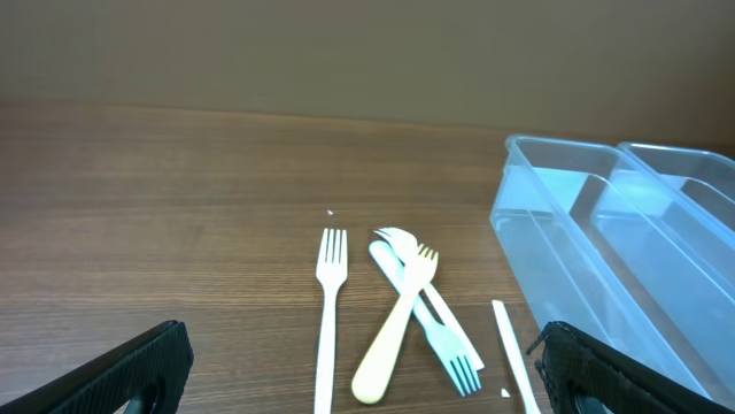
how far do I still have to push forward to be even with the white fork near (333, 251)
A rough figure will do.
Approx. 23 cm.
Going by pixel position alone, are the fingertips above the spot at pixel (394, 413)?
Yes.
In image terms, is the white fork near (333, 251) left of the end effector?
yes
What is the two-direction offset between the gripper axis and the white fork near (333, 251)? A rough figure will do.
Left: 3 cm, down: 12 cm.
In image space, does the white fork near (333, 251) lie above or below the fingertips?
Above.
